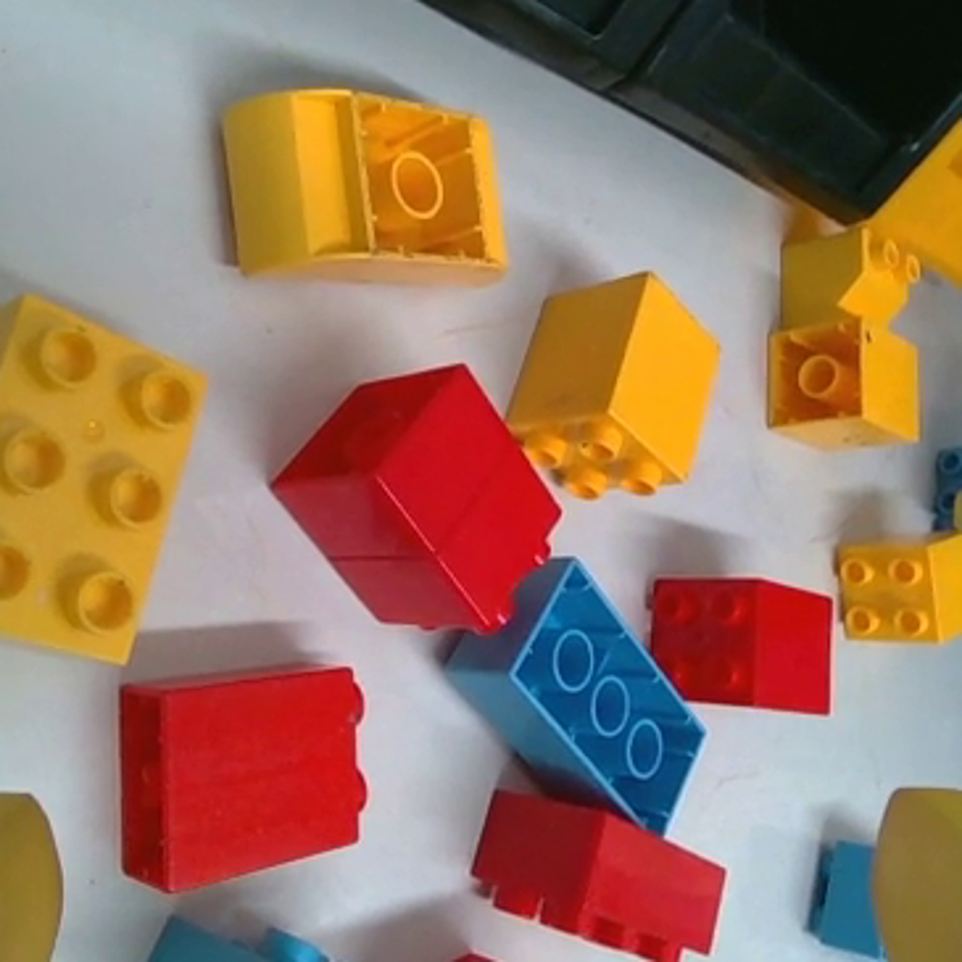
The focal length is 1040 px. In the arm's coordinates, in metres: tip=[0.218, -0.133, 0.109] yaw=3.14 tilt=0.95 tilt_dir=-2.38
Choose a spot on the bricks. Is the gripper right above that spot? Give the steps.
Bricks: at (241, 768)
Spot straight below the gripper: (29, 754)
Gap right in the image ≈ 0.029 m
Gap up in the image ≈ -0.004 m
Image right, in the arm's axes = (cos(yaw), sin(yaw)) = (cos(3.14), sin(3.14)) = (-1.000, 0.002)
Image up, in the arm's axes = (-sin(yaw), cos(yaw)) = (-0.002, -1.000)
Move = gap right · image right + gap up · image up = 0.029 · (-1.000, 0.002) + (-0.004) · (-0.002, -1.000) = (-0.029, 0.004) m
Target = tip + move = (0.218, -0.133) + (-0.029, 0.004) = (0.189, -0.129) m
Distance to move = √((-0.029)² + 0.004²) = 0.029 m
Lined up (within 0.02 m)? 0.029 ≥ 0.02, so no
